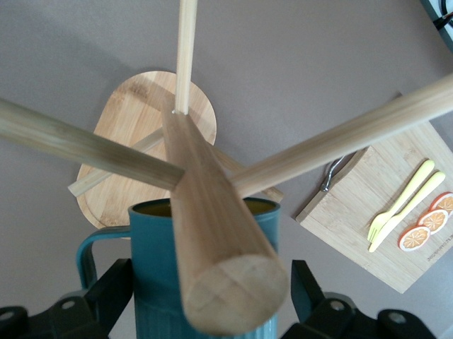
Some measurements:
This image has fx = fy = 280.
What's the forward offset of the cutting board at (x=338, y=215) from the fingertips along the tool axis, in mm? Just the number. 262
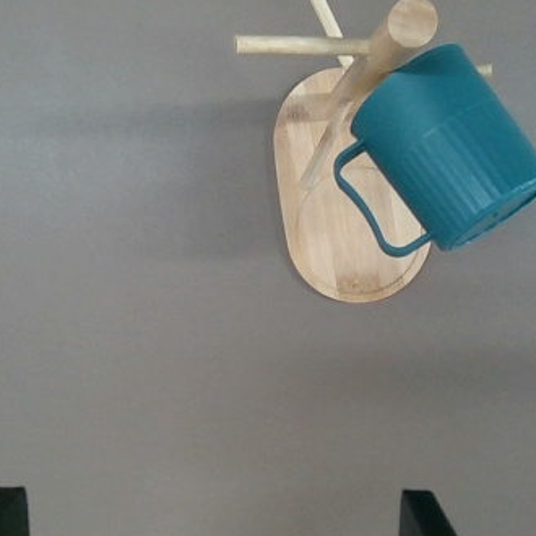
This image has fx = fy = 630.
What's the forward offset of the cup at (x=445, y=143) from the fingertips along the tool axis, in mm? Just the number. 180
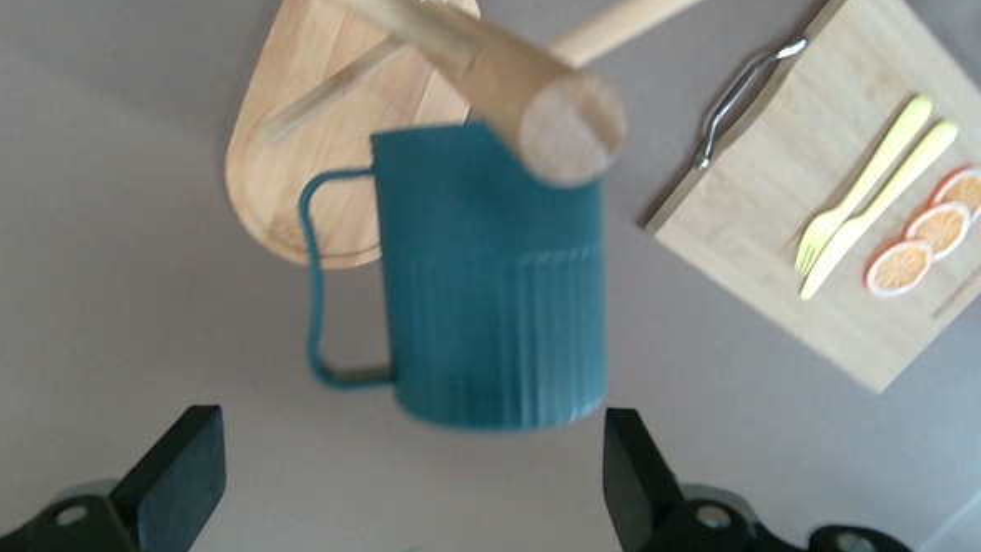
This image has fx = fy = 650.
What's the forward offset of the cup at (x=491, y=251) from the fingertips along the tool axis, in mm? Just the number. 24
